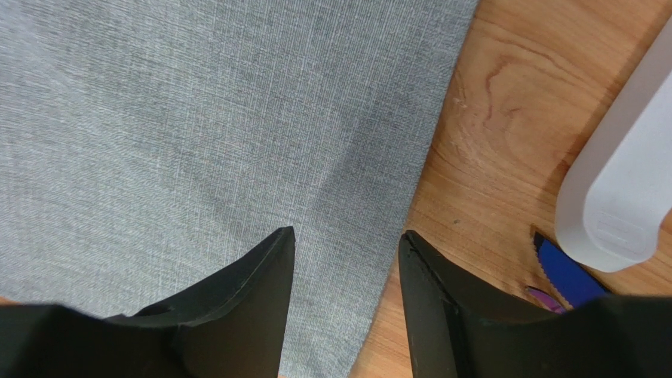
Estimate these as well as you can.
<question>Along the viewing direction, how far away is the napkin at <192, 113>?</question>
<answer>approximately 163 mm</answer>
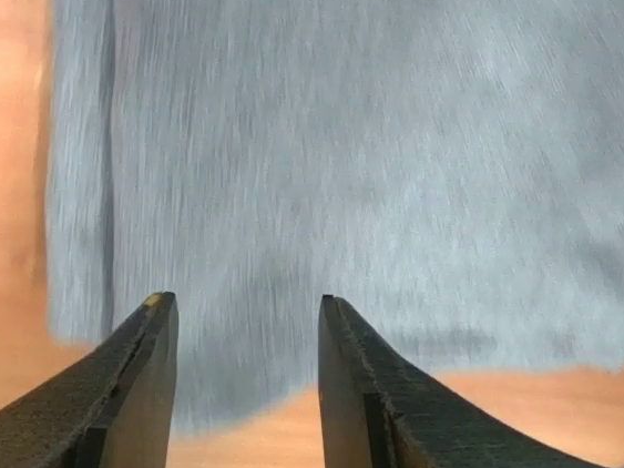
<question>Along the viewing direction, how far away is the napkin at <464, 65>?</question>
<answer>approximately 230 mm</answer>
